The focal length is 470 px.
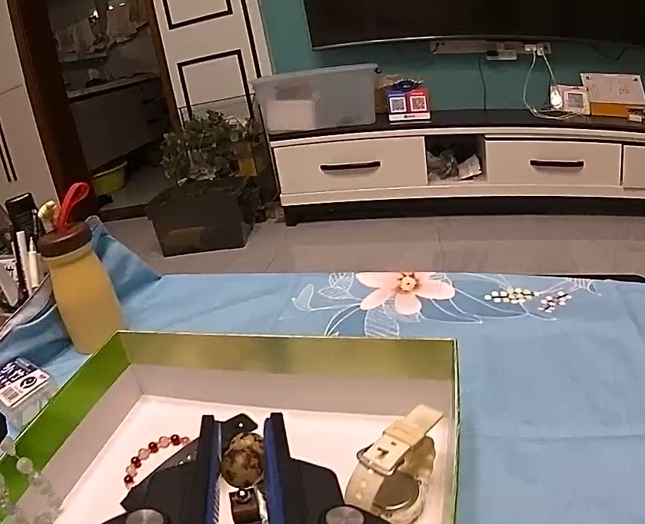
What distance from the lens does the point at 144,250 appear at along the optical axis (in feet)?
6.596

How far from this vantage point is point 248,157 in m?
2.020

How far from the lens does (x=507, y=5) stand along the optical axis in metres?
1.671

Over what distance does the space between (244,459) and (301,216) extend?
191.5 cm

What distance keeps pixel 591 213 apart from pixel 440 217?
680mm

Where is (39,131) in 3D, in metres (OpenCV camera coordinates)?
(-1.579, -0.794, 2.296)

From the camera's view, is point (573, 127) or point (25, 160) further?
point (25, 160)

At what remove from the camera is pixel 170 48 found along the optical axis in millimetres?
2005

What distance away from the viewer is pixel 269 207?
82.11 inches

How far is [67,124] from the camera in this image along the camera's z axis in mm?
2482

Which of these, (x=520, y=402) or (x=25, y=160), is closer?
(x=520, y=402)

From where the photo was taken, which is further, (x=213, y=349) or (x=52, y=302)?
(x=52, y=302)

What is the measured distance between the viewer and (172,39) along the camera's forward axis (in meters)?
1.981

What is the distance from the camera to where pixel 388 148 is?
1.772 m

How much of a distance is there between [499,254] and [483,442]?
4.436 feet

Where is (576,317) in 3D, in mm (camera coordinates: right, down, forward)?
(262, 49, 432)

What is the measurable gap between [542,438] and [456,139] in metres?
1.686
